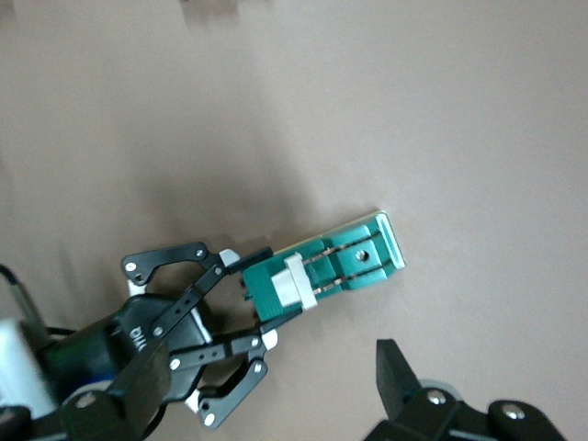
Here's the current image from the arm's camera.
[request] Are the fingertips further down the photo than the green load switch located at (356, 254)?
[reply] yes
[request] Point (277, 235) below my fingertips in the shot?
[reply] no
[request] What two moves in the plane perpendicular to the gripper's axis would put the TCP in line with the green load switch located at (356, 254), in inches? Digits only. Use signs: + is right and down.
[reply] (+2.1, -1.0)
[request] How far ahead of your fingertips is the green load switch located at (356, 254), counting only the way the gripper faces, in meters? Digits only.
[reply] 0.090
